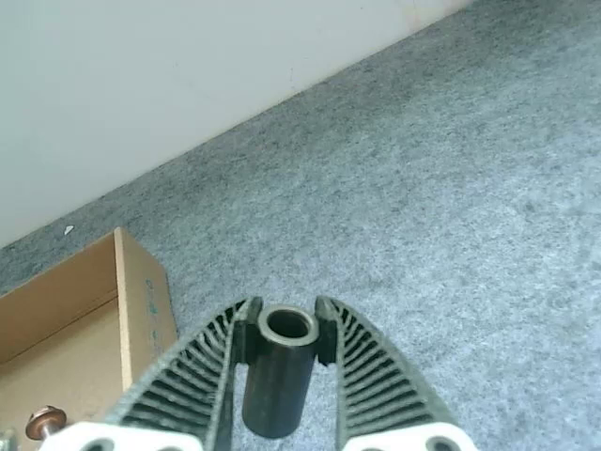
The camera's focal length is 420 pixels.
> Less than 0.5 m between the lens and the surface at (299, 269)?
Yes.
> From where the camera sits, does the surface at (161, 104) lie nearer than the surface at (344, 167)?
No.
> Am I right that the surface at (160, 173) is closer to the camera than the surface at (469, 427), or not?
No.
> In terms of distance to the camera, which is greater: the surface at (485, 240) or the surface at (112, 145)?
surface at (112, 145)
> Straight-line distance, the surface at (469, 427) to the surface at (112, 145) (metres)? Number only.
0.386
